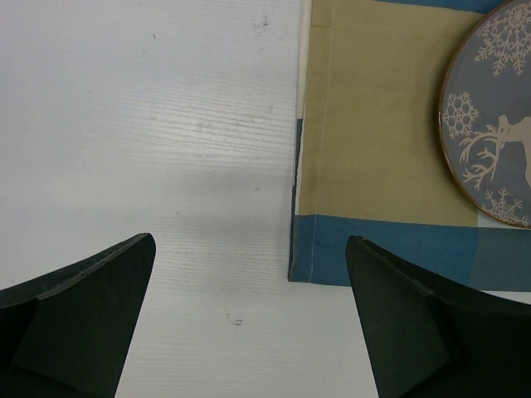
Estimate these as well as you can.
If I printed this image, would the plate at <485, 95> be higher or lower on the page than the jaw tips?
higher
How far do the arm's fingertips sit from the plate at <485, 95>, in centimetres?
28.0 cm
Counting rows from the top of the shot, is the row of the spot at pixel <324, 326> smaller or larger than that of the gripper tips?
larger
